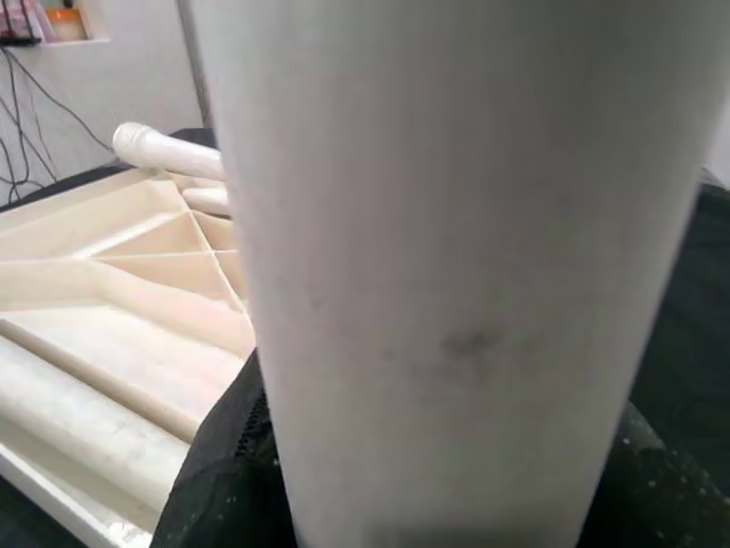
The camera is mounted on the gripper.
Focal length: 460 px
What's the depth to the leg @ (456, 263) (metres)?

0.048 metres

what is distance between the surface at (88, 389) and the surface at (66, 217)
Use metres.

0.211 metres

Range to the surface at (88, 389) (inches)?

7.3 inches

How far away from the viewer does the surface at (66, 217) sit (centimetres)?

34.2 centimetres

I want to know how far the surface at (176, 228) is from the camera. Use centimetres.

31.9 centimetres

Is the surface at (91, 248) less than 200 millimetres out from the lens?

no

